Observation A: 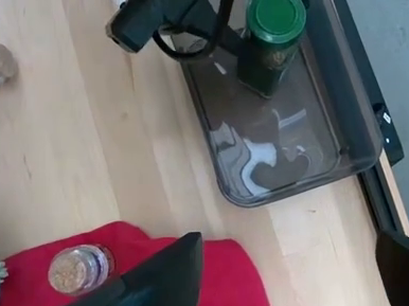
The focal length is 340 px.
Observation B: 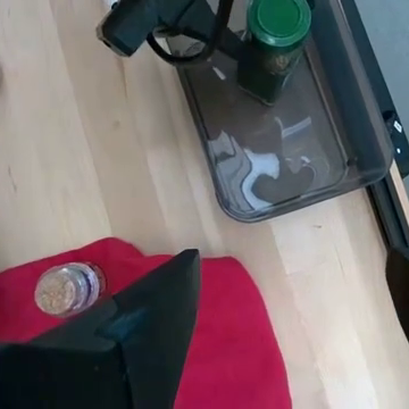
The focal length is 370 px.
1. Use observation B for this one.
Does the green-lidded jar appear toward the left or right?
Right.
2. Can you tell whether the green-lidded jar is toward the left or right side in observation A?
Right.
